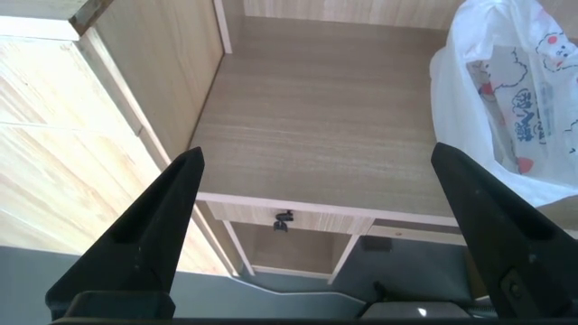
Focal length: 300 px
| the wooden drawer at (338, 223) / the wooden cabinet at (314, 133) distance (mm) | 164 |
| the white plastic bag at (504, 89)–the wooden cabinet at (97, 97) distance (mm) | 617 |
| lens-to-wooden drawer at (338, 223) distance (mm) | 526 |
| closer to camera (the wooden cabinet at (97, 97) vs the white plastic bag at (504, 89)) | wooden cabinet |
